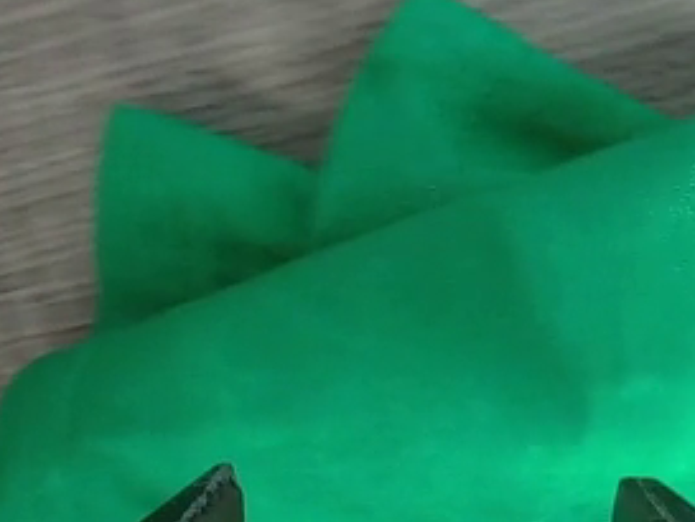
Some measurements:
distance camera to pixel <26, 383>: 17.0 cm
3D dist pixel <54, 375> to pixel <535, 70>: 9.1 cm
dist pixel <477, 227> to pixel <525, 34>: 3.7 cm
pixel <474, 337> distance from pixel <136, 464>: 5.8 cm
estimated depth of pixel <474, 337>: 14.7 cm
